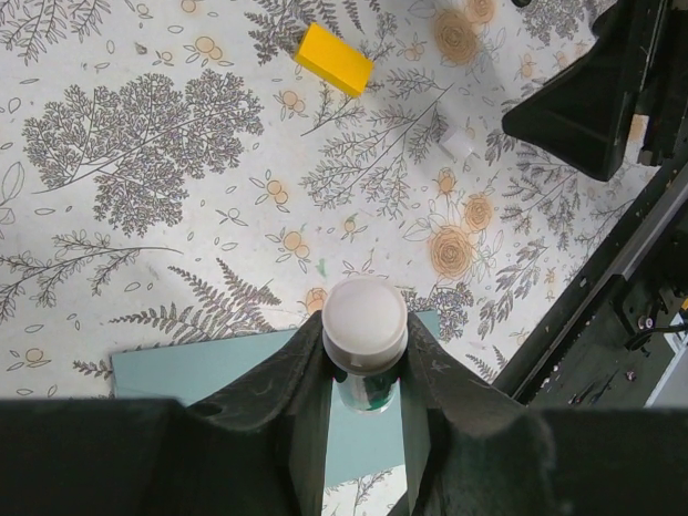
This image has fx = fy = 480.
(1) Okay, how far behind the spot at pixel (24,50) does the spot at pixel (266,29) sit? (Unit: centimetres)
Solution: 5.3 centimetres
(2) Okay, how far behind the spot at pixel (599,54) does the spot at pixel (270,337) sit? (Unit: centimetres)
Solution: 8.8 centimetres
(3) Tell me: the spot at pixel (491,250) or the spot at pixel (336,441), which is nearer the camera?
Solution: the spot at pixel (336,441)
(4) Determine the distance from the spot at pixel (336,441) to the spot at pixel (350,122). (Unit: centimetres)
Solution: 22.2 centimetres
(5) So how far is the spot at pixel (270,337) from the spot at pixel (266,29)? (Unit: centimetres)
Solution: 20.0 centimetres
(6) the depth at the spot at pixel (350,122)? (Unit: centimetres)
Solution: 33.7 centimetres
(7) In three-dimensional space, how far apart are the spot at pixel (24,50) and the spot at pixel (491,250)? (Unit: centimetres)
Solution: 33.3 centimetres
